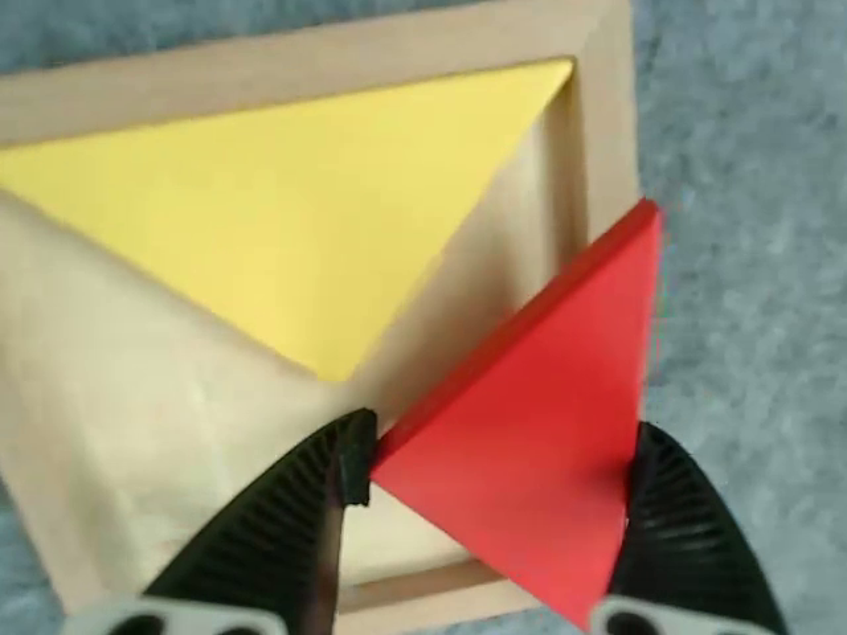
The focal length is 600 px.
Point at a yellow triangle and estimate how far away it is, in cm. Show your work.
Location: (298, 218)
Edges: (282, 105), (325, 377)
Span in pixels = √((325 - 282)² + (377 - 105)²) = 275 px
Actual span ≈ 4.6 cm
Depth = focal length · actual span / span in pixels = 600 · 4.6 / 275 = 10.0 cm
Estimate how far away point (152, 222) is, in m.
0.097
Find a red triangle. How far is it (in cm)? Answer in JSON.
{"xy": [512, 457], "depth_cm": 9.3}
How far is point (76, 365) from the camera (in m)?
0.109
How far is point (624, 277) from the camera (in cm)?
7.6
